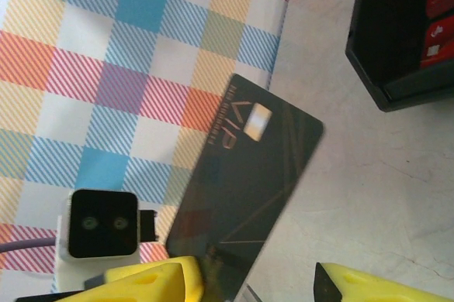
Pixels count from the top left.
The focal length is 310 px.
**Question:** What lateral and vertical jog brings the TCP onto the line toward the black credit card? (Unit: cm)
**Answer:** 0 right, then 4 up

